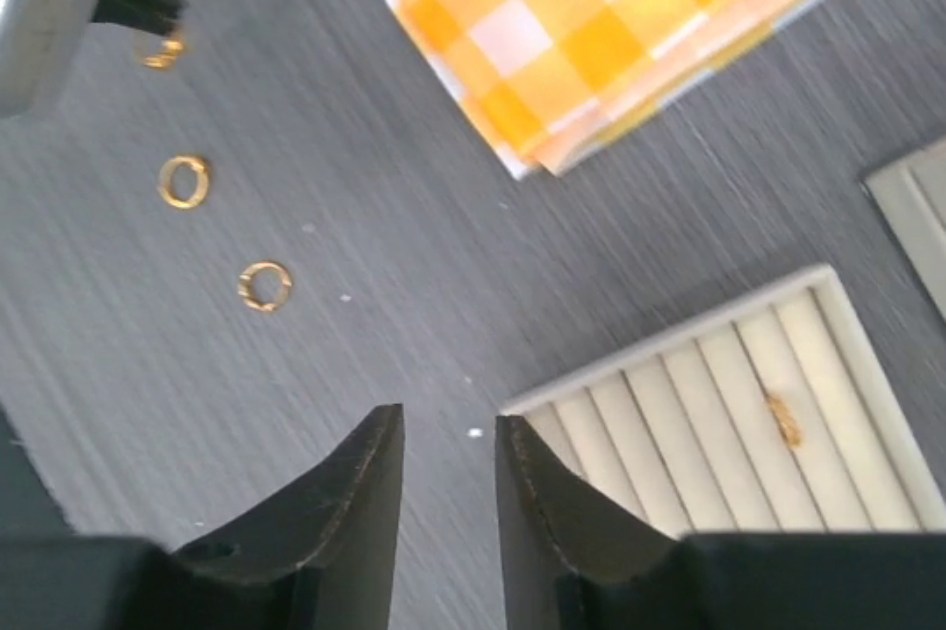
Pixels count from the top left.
(1) How long is a straight line from the fingertips to the beige ridged tray @ <669, 423>?
a: 20.5 centimeters b: 14.4 centimeters c: 7.1 centimeters d: 10.1 centimeters
Solution: b: 14.4 centimeters
